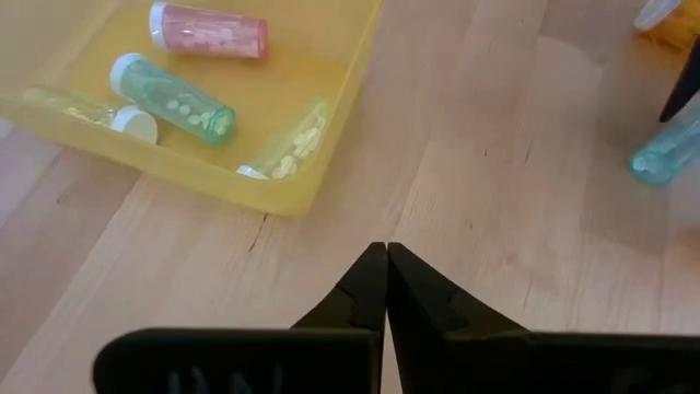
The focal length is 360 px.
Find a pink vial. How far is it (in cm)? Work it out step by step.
Pixel: (193, 31)
Opposite edges: (150, 24), (266, 42)
Size in pixels = √((266 − 150)² + (42 − 24)²) = 117 px
True size ≈ 6.5 cm
Distance = focal length × true size ÷ size in pixels = 360 × 6.5 ÷ 117 = 20.0 cm
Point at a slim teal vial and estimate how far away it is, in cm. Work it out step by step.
Pixel: (147, 85)
Opposite edges: (162, 117), (184, 81)
Size in pixels = √((184 − 162)² + (117 − 81)²) = 42 px
True size ≈ 2.3 cm
Distance = focal length × true size ÷ size in pixels = 360 × 2.3 ÷ 42 = 19.7 cm
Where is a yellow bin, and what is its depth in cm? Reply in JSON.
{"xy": [67, 36], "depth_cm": 22.2}
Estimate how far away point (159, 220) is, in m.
0.190
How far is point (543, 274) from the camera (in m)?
0.191
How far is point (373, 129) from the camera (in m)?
0.217
